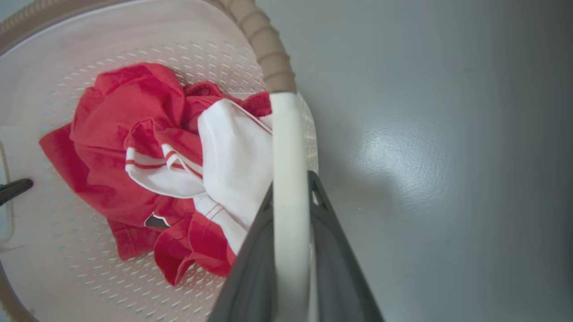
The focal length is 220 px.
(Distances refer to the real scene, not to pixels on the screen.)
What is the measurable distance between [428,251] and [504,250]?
5.7 cm

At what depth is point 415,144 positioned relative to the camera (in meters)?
0.191

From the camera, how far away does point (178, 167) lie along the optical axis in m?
0.159

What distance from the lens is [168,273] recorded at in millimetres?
203

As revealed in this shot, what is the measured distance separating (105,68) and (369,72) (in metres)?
0.226

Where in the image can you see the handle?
[288,147]

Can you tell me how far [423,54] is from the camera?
0.184 metres

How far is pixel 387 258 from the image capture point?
0.207 meters

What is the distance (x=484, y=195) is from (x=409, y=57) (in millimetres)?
133

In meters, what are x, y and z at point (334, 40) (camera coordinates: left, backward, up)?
(-0.047, -0.209, 0.117)

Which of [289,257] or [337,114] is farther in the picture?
[337,114]

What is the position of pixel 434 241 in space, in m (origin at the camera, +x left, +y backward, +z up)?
(-0.132, -0.192, -0.072)

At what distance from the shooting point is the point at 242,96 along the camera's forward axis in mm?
196

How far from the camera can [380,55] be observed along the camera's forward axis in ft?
0.643

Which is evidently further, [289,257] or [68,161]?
[68,161]

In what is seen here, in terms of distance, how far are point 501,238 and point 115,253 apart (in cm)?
36.9

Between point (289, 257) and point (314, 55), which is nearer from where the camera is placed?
point (289, 257)

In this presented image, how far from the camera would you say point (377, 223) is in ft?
0.680
